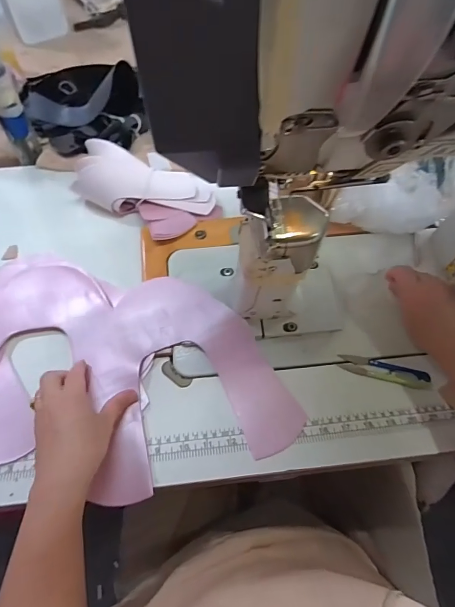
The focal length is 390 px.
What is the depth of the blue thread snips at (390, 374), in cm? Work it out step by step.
Edges: (338, 356), (431, 380)
Physical span ≈ 11.5 cm
Span in the image = √((431 - 338)² + (380 - 356)²) = 96 px
Distance = focal length × physical span / span in the image = 390 × 11.5 / 96 = 46.7 cm
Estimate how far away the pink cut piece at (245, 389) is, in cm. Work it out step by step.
Edges: (147, 281), (147, 498)
Physical span ≈ 25.3 cm
Span in the image = 498 - 281 = 217 px
Distance = focal length × physical span / span in the image = 390 × 25.3 / 217 = 45.5 cm
